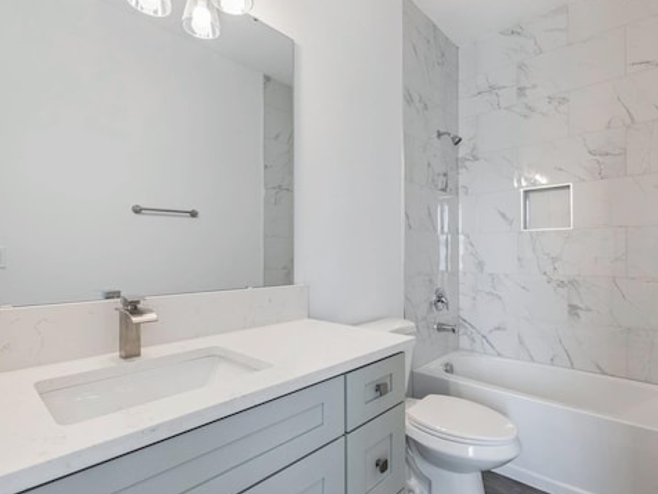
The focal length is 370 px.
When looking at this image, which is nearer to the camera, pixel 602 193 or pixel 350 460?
pixel 350 460

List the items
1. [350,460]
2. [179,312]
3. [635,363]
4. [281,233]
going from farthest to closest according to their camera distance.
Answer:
[635,363] → [281,233] → [179,312] → [350,460]

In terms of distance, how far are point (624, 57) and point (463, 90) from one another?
959 millimetres

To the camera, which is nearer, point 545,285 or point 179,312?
point 179,312

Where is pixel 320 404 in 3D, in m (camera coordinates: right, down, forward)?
(-0.02, 0.38, 0.89)

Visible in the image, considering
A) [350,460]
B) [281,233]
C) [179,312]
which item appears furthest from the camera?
[281,233]

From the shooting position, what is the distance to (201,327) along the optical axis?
1.24 m

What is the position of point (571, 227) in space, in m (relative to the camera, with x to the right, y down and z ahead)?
(1.52, -0.12, 2.26)

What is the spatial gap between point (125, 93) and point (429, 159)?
184cm

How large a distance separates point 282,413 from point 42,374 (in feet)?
1.89

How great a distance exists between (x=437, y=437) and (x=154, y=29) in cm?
180

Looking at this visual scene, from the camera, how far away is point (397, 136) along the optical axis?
2.17 m

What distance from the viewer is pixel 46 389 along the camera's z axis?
0.84m

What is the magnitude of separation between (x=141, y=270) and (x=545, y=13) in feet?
9.24

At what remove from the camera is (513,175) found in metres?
2.50

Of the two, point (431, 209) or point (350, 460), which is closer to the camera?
point (350, 460)

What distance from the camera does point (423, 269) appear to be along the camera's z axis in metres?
2.36

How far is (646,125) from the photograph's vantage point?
6.65ft

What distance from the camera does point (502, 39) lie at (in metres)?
2.57

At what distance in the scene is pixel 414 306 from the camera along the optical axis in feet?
7.40

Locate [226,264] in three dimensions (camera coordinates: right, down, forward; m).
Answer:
(-0.37, 0.07, 1.35)

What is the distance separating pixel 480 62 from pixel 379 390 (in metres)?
2.56

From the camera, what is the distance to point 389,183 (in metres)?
2.09
